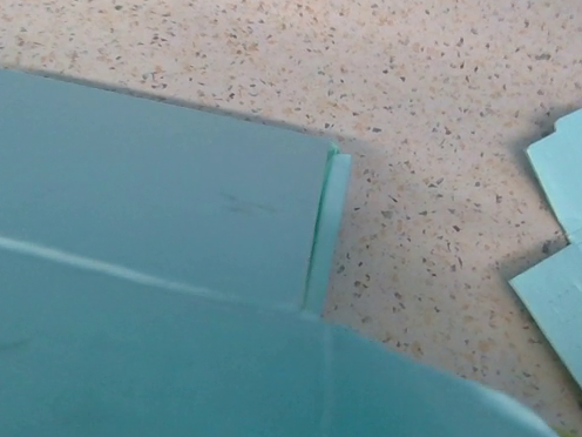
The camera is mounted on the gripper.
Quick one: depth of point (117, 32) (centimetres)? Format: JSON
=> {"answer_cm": 21.2}
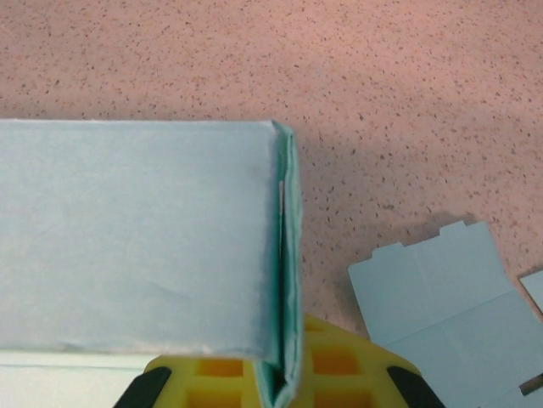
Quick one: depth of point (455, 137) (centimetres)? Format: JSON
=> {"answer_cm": 23.9}
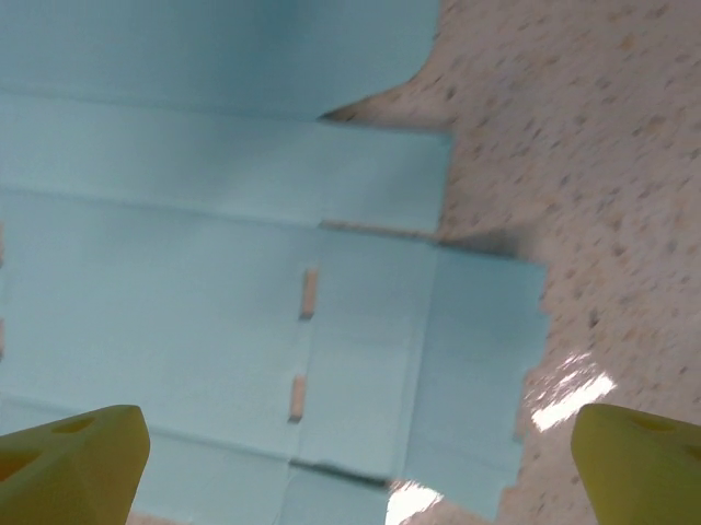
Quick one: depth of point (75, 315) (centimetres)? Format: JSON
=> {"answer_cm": 19.0}
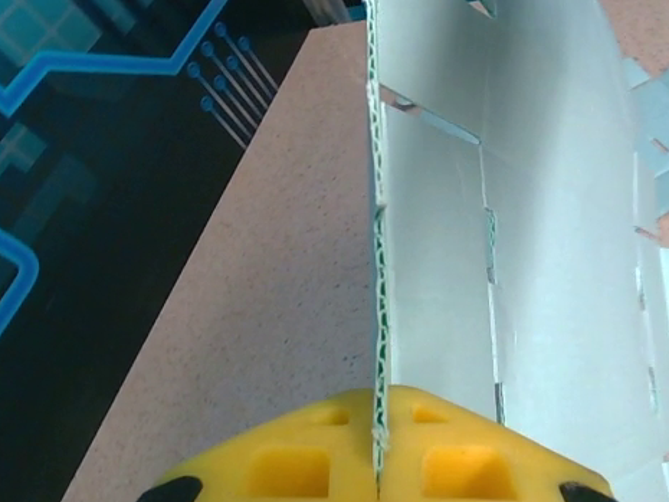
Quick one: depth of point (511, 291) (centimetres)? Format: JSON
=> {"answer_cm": 15.2}
